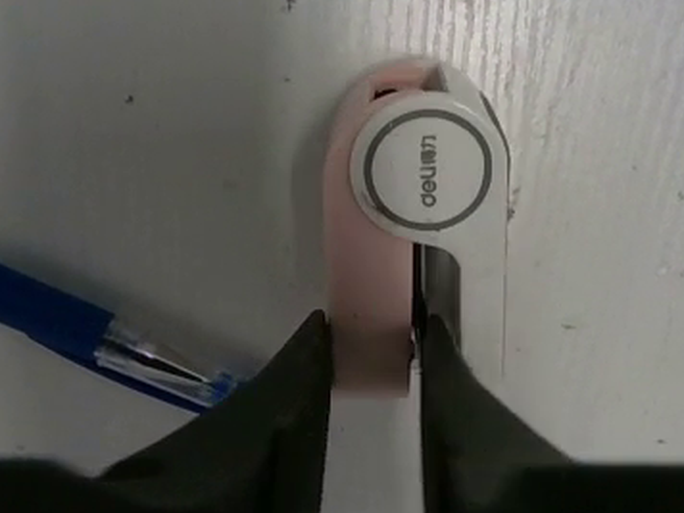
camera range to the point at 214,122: 147 millimeters.
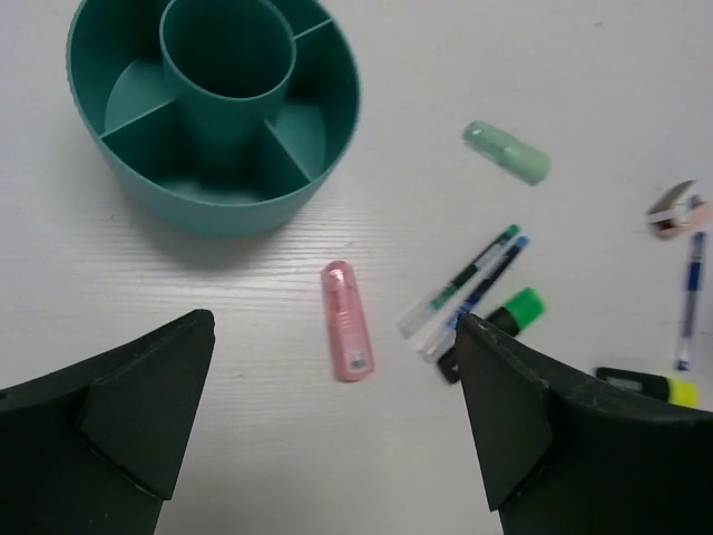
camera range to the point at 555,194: 405 millimeters.
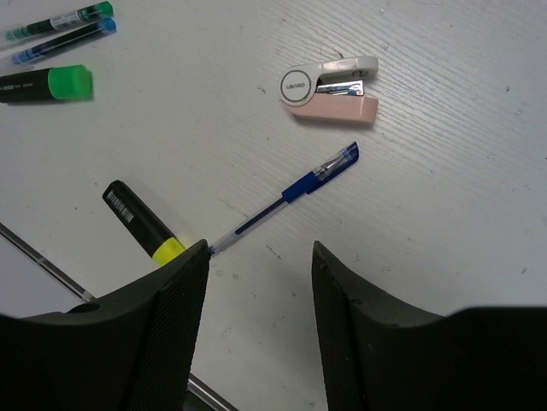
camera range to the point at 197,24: 262 millimeters.
